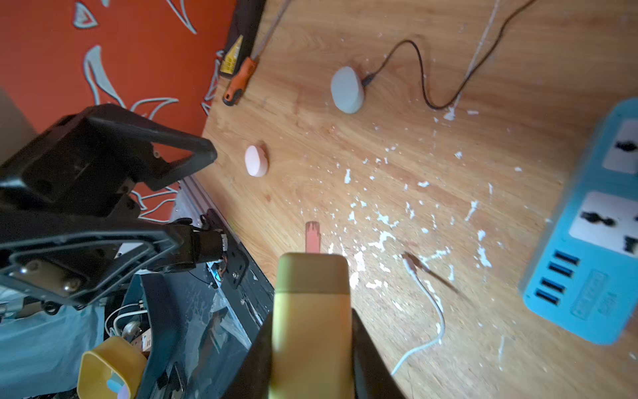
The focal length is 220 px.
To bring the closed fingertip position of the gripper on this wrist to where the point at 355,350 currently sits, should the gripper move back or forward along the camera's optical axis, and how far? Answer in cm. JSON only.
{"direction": "back", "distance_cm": 2.1}

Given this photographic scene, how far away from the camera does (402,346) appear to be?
0.260 meters

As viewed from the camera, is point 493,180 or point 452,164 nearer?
point 493,180

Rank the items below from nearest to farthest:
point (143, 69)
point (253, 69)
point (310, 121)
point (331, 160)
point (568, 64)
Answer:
1. point (568, 64)
2. point (331, 160)
3. point (310, 121)
4. point (253, 69)
5. point (143, 69)

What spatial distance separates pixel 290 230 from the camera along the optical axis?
1.280 ft

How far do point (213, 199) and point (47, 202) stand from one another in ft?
1.493

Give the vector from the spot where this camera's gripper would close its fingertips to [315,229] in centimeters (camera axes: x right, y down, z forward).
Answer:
(0.1, -3.5, 1.1)

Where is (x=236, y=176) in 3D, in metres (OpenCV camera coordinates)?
(-0.172, -0.039, 0.510)

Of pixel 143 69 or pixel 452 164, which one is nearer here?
pixel 452 164

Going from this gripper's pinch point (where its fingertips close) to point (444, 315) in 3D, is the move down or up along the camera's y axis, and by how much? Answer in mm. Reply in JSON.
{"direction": "down", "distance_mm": 69}

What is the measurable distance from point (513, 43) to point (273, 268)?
1.384ft

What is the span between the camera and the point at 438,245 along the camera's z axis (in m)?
0.246

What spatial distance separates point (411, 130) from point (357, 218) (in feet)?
0.415

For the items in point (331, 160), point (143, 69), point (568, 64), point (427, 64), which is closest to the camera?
point (568, 64)

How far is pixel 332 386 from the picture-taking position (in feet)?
0.225

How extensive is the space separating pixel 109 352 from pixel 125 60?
0.674m

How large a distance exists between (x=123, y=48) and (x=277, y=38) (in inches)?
13.65

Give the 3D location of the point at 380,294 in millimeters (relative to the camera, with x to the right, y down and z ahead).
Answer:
(87, 118, 281)

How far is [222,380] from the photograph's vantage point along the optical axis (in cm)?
47.8

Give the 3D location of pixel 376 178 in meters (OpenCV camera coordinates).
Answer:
(0.086, -0.021, 0.299)

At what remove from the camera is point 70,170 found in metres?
0.132

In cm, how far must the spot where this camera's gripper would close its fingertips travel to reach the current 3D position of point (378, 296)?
21.7

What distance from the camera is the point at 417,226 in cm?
26.1

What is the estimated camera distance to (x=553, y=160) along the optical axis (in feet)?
0.643

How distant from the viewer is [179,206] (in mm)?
697

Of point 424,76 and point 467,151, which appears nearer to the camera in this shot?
point 467,151

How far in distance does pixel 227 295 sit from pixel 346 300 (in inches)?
19.44
